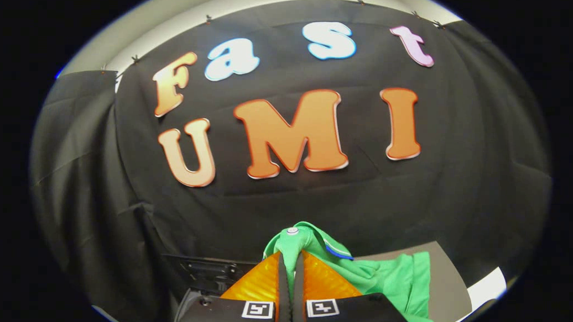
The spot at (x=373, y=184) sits 59.9 cm from the camera.
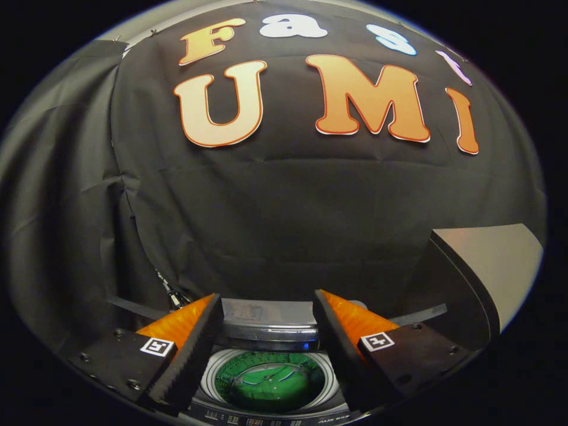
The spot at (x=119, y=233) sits 48.0 cm from the camera.
